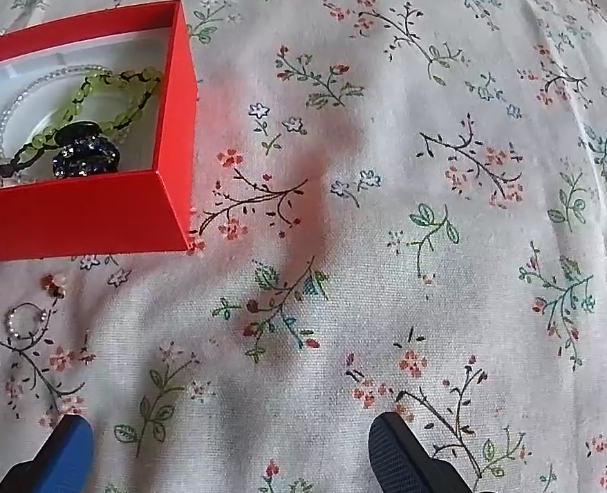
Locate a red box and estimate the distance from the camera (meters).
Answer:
[37, 231], 0.138 meters

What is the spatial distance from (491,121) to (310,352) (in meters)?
0.152

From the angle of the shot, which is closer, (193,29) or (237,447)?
(237,447)

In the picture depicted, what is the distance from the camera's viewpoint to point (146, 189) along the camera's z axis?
0.124m

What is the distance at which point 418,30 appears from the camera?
22.0 centimetres

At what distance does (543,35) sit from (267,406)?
11.25 inches

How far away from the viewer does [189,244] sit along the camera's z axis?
16.8cm

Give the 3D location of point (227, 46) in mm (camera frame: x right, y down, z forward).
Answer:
(-37, -109, 211)

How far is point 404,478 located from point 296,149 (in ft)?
0.472

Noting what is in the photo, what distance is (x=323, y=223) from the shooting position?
0.168 meters

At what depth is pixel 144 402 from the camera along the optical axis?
0.142m

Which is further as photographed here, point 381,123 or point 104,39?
point 381,123

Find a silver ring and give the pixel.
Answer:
[22, 319]

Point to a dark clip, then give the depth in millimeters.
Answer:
(86,152), 132 millimeters

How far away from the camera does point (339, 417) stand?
14.2 centimetres

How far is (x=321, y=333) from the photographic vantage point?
15.1 centimetres

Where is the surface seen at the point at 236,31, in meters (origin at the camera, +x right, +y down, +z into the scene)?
(-0.032, -0.121, 0.215)

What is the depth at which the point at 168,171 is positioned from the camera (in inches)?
5.17

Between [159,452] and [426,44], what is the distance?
24.0 centimetres

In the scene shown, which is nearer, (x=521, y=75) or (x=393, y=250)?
(x=393, y=250)
